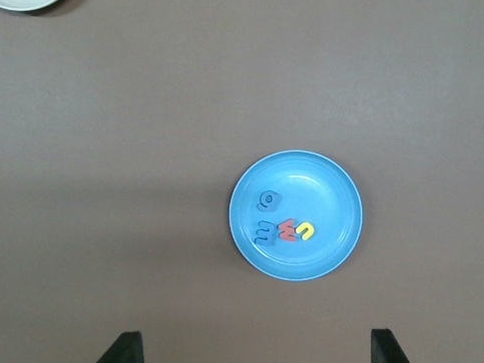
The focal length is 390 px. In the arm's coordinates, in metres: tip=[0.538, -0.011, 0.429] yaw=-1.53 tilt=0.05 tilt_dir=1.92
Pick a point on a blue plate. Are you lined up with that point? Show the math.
Blue plate: at (295, 212)
Spot straight below the gripper: (288, 197)
Gap right in the picture ≈ 0.011 m
Gap up in the picture ≈ -0.024 m
Picture right, in the arm's axes = (cos(yaw), sin(yaw)) = (cos(-1.53), sin(-1.53)) = (0.041, -0.999)
Picture up, in the arm's axes = (-sin(yaw), cos(yaw)) = (0.999, 0.041)
Move = gap right * picture right + gap up * picture up = 0.011 * (0.041, -0.999) + (-0.024) * (0.999, 0.041) = (-0.024, -0.012) m
Goal = tip + move = (0.538, -0.011) + (-0.024, -0.012) = (0.514, -0.023) m
Length of the move = sqrt((-0.024)^2 + (-0.012)^2) = 0.027 m
Lined up (within 0.02 m)? 0.027 >= 0.02, so no
